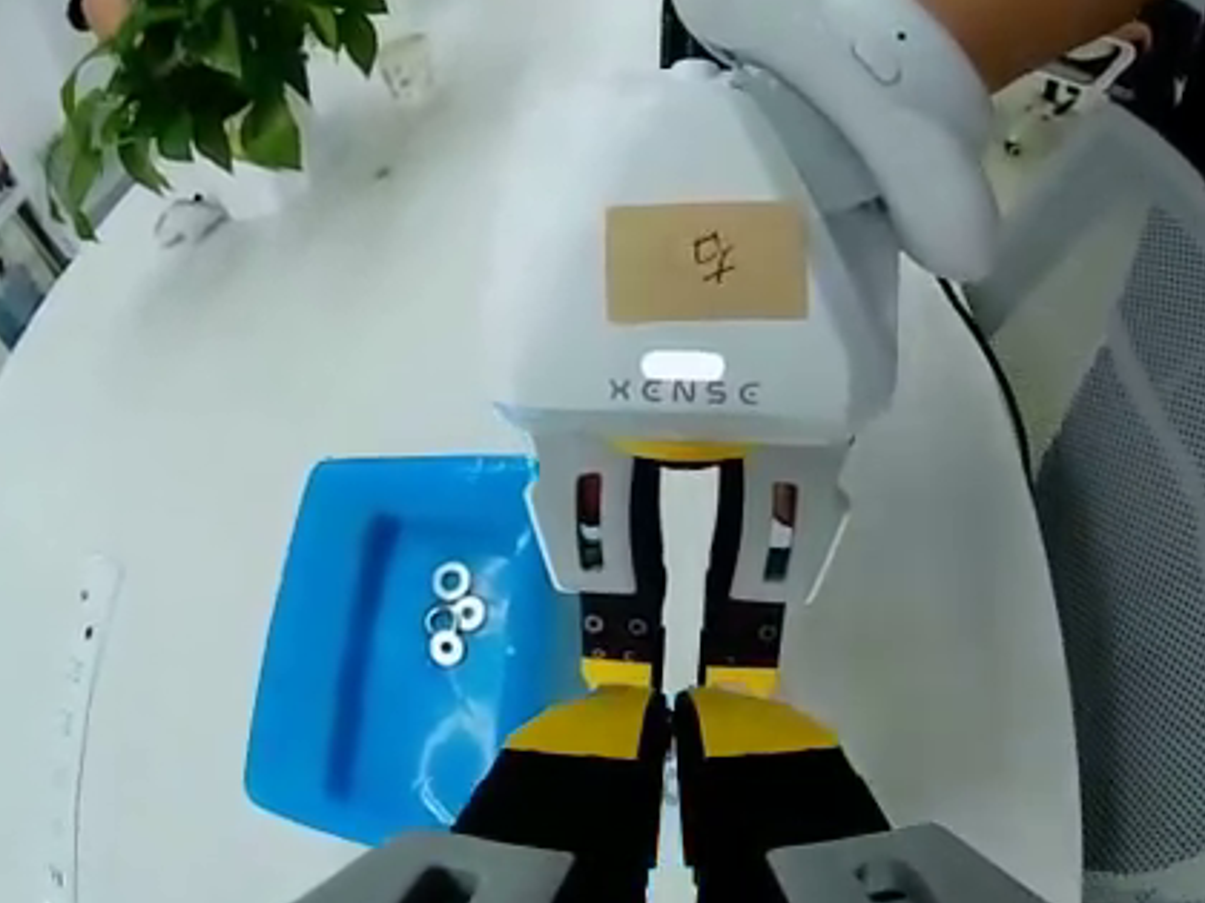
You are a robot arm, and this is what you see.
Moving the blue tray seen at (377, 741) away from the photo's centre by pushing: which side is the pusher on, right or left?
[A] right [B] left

[A] right

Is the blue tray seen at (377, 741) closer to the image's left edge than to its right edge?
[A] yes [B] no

[A] yes

